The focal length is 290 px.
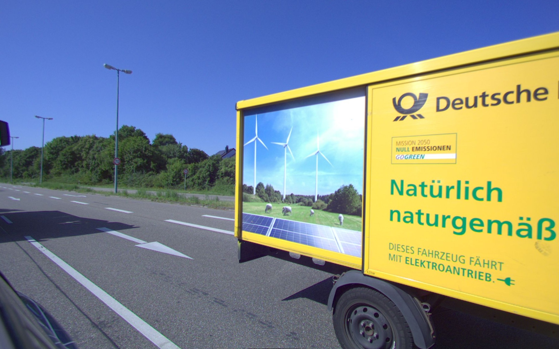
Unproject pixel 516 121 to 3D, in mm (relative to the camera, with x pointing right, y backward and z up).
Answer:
(1345, -1622, 284)

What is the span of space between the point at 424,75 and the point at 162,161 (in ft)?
208

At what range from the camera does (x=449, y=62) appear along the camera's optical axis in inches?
70.7

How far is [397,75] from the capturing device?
2023 millimetres

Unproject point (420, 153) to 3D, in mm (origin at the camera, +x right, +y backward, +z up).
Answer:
(979, -1956, 133)

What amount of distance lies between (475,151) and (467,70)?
0.47 meters

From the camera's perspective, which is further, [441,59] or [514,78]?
[441,59]

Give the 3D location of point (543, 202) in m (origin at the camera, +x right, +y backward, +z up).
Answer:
(1.41, -1.53, -0.15)

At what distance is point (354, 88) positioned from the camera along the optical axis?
2263 mm

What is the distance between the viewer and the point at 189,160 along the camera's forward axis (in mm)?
67414

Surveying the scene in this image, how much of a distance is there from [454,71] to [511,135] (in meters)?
0.50

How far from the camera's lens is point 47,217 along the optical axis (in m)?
11.3

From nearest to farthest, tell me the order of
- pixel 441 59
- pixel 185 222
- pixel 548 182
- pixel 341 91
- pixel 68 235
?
pixel 548 182 → pixel 441 59 → pixel 341 91 → pixel 68 235 → pixel 185 222

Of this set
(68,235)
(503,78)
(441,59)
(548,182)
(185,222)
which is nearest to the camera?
(548,182)

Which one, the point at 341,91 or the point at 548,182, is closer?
the point at 548,182

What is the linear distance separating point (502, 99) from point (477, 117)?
0.15 metres

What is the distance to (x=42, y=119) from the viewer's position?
144 feet

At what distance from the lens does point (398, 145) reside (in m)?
2.07

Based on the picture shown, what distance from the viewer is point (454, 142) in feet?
5.99

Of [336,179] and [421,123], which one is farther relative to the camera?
[336,179]

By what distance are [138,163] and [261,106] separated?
2122 inches

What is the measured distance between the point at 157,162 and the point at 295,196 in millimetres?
61155

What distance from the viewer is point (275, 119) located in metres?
2.88
